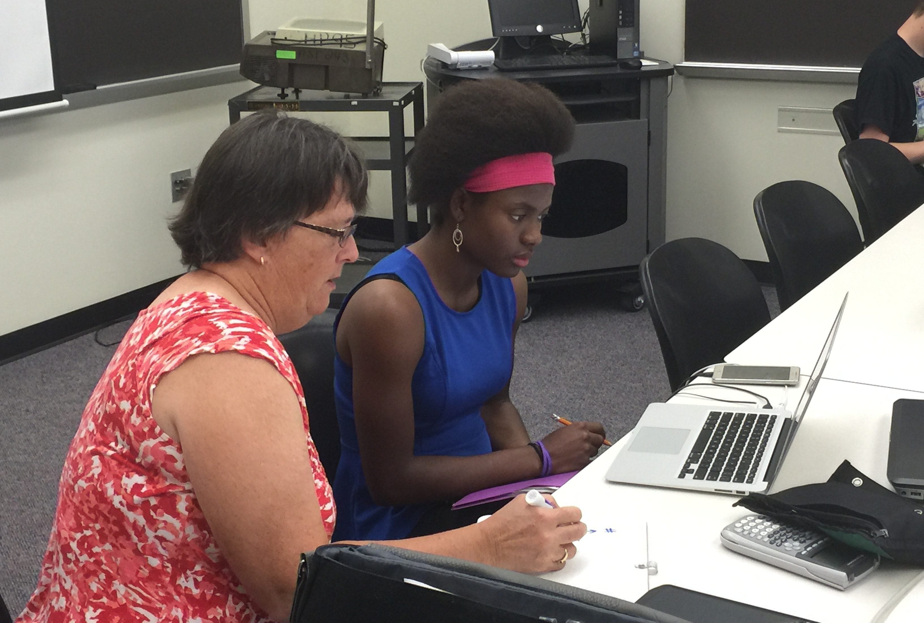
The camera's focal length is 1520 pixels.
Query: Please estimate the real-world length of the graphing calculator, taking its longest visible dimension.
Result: 0.19 m
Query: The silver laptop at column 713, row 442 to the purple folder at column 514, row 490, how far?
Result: 0.29 m
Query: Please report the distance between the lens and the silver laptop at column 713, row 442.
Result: 2.13 m
